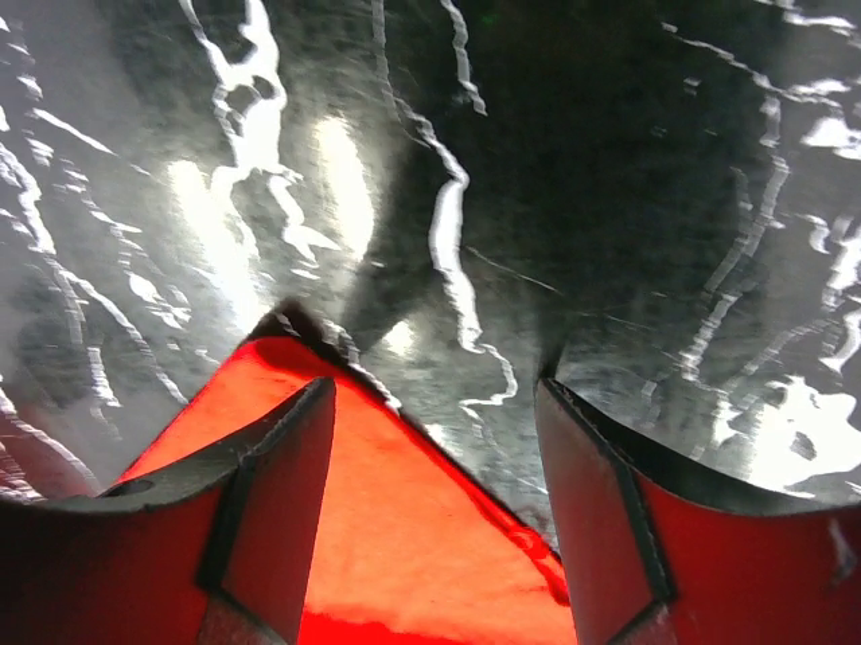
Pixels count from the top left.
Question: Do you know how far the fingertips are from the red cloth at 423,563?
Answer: about 9.5 cm

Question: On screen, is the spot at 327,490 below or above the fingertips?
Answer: below

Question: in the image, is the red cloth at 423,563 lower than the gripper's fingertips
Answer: yes

